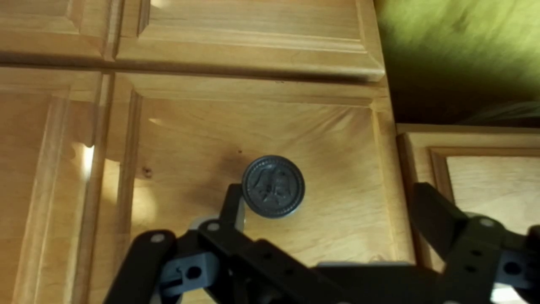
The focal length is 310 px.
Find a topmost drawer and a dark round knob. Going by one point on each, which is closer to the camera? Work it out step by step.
Topmost drawer: pixel (320, 135), depth ≈ 18.3 cm
Dark round knob: pixel (273, 186), depth ≈ 14.9 cm
Compare the depths: 14.9 < 18.3
Answer: dark round knob
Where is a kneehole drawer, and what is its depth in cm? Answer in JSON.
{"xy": [497, 182], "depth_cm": 18.5}
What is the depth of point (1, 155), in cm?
15.2
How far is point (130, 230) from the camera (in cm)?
15.2
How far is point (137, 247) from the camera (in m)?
0.101
